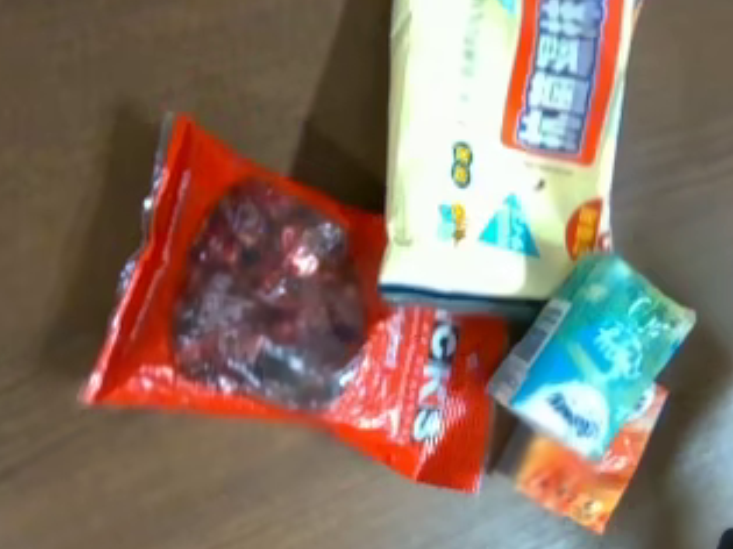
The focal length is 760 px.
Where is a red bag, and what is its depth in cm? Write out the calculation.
Position in the image: (292, 308)
Opposite edges: (133, 260), (492, 369)
Apparent size = sqrt((492 - 133)^2 + (369 - 260)^2) = 375 px
Actual size: about 15.4 cm
Distance from the camera = focal length * actual size / apparent size = 760 * 15.4 / 375 = 31.2 cm
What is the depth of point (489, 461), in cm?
35.2
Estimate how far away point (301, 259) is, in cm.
29.2
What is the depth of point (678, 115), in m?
0.375
